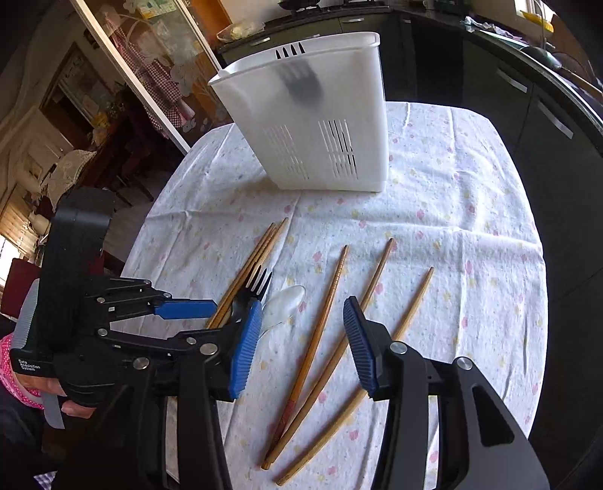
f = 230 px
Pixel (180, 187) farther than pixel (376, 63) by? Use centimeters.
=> 26.2 cm
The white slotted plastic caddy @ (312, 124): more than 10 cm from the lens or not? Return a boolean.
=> true
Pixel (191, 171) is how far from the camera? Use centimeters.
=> 38.9 cm
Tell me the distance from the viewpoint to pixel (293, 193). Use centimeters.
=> 27.1 cm
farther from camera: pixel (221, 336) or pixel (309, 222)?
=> pixel (309, 222)
